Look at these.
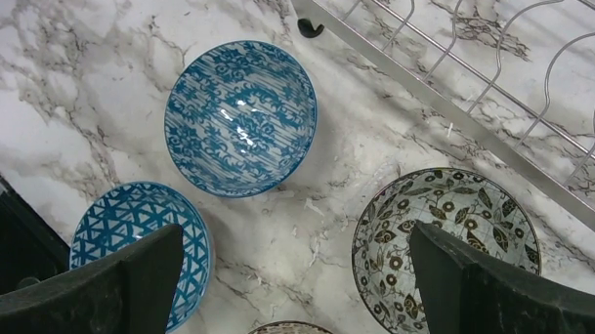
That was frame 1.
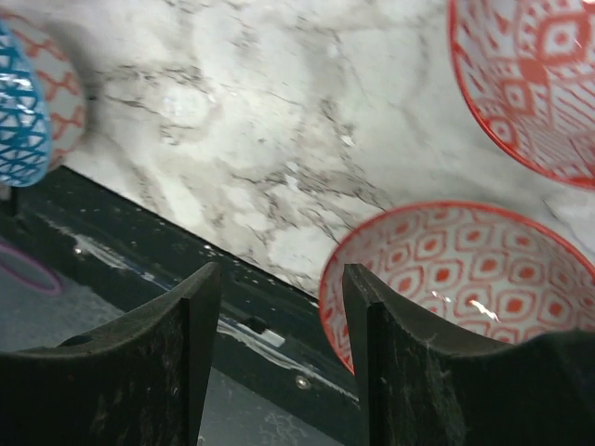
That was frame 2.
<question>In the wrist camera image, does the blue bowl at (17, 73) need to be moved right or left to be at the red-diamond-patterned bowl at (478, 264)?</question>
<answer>right</answer>
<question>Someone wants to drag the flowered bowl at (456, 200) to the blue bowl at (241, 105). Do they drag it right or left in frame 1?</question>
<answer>left</answer>
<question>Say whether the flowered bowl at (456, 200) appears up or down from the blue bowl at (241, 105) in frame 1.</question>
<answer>down</answer>
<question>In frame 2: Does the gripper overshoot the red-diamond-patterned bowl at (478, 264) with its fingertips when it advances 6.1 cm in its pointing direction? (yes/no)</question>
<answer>yes</answer>
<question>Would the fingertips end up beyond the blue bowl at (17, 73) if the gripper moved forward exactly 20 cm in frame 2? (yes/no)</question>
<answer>yes</answer>
